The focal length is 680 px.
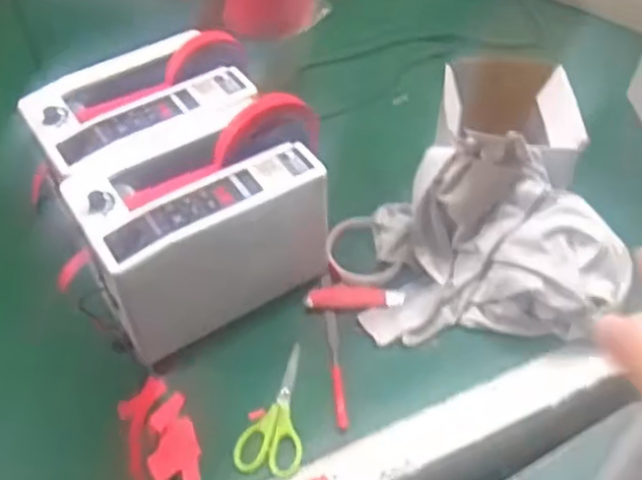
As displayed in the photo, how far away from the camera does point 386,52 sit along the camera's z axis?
0.974 m

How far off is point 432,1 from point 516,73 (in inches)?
10.39

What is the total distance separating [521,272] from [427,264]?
0.094 metres

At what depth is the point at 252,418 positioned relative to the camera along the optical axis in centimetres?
61.3

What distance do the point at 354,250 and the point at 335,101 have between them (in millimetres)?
256

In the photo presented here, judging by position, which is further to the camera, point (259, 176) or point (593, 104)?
point (593, 104)

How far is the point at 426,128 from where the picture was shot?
82.9cm

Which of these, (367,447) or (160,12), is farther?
(160,12)

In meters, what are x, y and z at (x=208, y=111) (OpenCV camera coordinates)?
(-0.110, -0.126, 0.669)

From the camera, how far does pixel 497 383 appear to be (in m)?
0.624

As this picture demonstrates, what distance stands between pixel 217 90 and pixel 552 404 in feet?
1.438

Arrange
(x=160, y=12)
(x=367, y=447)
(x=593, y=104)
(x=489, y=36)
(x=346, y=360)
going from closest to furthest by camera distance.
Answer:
(x=367, y=447)
(x=346, y=360)
(x=593, y=104)
(x=489, y=36)
(x=160, y=12)

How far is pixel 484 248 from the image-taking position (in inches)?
25.99

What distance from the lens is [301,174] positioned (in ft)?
1.997

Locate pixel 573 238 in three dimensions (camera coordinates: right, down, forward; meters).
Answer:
(0.232, -0.001, 0.627)

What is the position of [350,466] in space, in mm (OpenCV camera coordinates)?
(25, 192, 577)

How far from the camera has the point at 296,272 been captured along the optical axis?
2.255ft

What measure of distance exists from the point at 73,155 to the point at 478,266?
39.9 cm

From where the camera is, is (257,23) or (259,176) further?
(257,23)

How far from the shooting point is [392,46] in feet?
3.224

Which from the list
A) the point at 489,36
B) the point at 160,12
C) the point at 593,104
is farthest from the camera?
the point at 160,12

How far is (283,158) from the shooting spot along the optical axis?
2.037 ft

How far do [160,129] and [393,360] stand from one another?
315 mm
